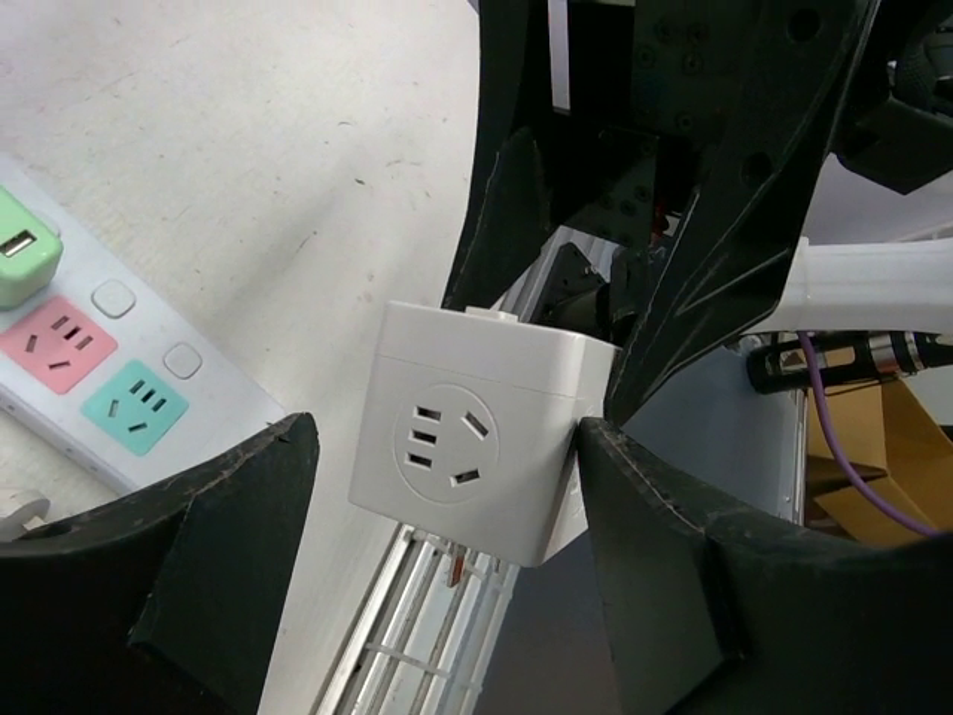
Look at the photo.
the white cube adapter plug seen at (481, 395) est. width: 0.057 meters
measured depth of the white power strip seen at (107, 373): 0.264 meters
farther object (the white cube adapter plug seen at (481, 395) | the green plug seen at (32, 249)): The green plug
